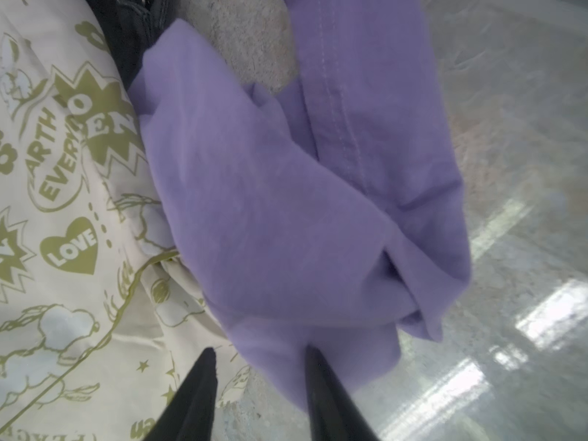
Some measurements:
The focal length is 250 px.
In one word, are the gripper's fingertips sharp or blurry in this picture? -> Blurry
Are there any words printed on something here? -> Yes, there is printed lettering in view.
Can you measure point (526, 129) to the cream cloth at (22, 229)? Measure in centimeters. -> ~24.0 centimetres.
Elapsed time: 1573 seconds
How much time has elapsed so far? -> So far, 1573 seconds have elapsed.
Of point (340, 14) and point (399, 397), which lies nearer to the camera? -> Point (340, 14).
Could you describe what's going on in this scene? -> A crumpled purple cloth lies on a shiny speckled surface, next to a cream fabric printed with green words and leafy designs. Two dark gripper fingers reach in from the bottom edge, and a bit of black material shows near the top.
